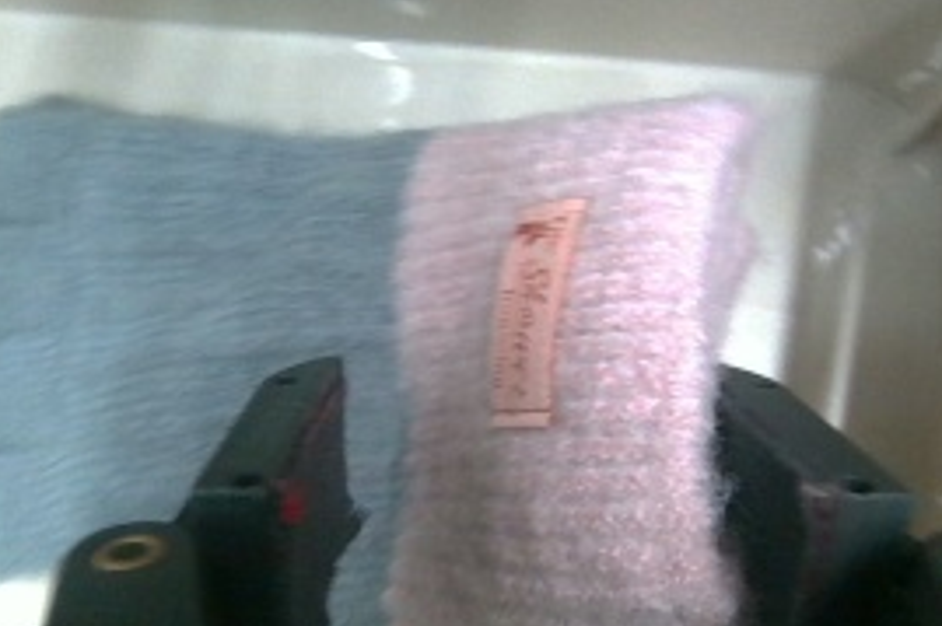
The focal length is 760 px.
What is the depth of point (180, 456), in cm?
13.9
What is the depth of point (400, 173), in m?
0.147
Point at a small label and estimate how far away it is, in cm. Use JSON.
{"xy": [530, 319], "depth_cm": 10.9}
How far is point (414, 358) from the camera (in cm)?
11.7
